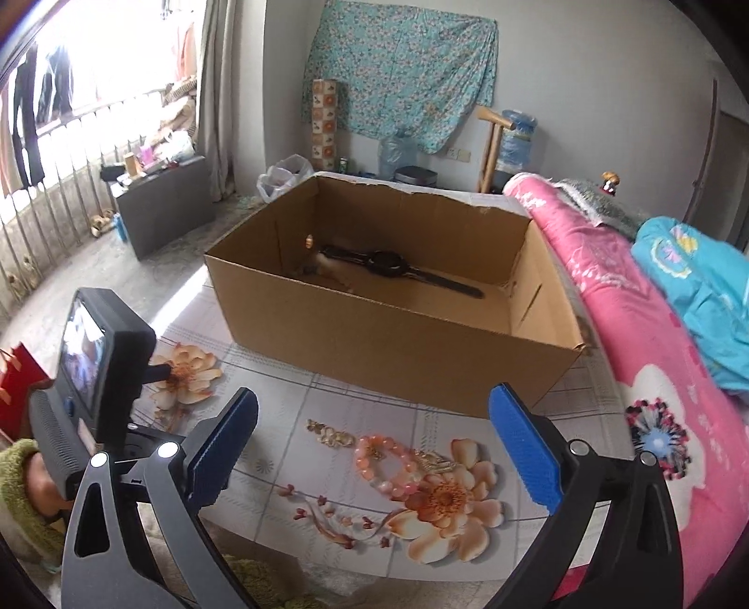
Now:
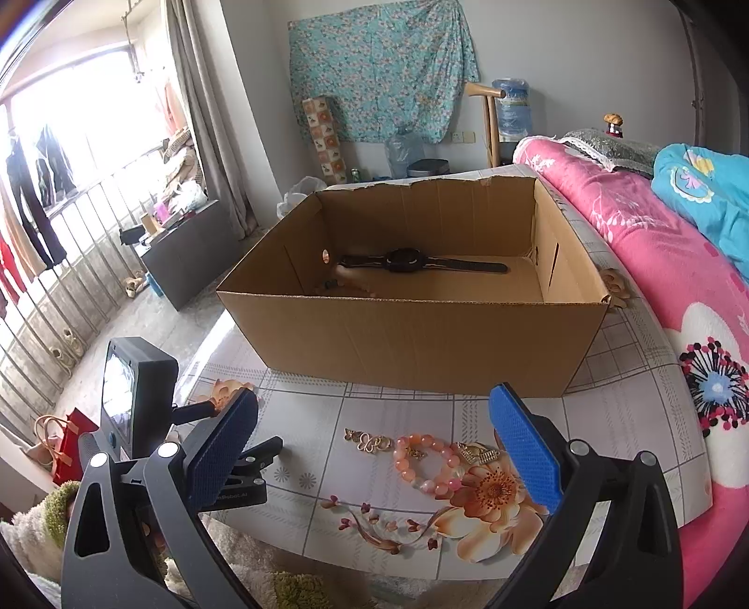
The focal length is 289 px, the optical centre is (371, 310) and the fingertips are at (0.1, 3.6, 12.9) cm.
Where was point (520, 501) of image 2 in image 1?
[469, 512]
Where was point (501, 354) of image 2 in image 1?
[473, 376]
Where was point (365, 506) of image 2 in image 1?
[321, 498]
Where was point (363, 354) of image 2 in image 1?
[341, 351]
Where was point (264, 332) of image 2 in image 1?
[241, 306]
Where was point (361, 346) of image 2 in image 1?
[341, 343]
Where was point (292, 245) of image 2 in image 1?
[283, 223]
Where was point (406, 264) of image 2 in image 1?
[387, 268]
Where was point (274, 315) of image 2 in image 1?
[255, 292]
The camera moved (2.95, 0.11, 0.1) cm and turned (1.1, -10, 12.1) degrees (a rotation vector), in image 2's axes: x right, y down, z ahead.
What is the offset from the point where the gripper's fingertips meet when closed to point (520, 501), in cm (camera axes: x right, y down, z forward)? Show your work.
Same point in image 1: (469, 512)
Lens distortion: large, but it has little effect on this depth
Without the rotation = (469, 512) rotated by (-1.1, 10, -12.1) degrees = (578, 507)
Parallax in x = 578 - 520 = 58 px
Pixels from centre = 578 - 371 = 207 px
Depth = (focal length * move right - pixels from centre * move ahead) / parallax = (289 * 2.95 - 207 * 0.1) / 58 = (852.55 - 20.7) / 58 = 831.85 / 58 = 14.3 cm
Right of the camera ≈ 10.1 cm
Down from the camera ≈ 12.9 cm
Offset = (right, down, depth) - fingertips = (10.1, 12.9, 14.3) - (0.1, 3.6, 12.9) = (10.0, 9.3, 1.4) cm
Between the fingers? no
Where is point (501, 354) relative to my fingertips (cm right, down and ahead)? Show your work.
Same point in image 1: (473, 376)
Lens distortion: small
Without the rotation = (473, 376) rotated by (-1.1, 10, -12.1) degrees = (548, 357)
Parallax in x = 548 - 501 = 47 px
Pixels from centre = 548 - 371 = 177 px
Depth = (focal length * move right - pixels from centre * move ahead) / parallax = (289 * 2.95 - 177 * 0.1) / 47 = (852.55 - 17.7) / 47 = 834.85 / 47 = 17.8 cm
Right of the camera ≈ 8.7 cm
Down from the camera ≈ 3.0 cm
Offset = (right, down, depth) - fingertips = (8.7, 3.0, 17.8) - (0.1, 3.6, 12.9) = (8.6, -0.6, 4.9) cm
Between the fingers? no
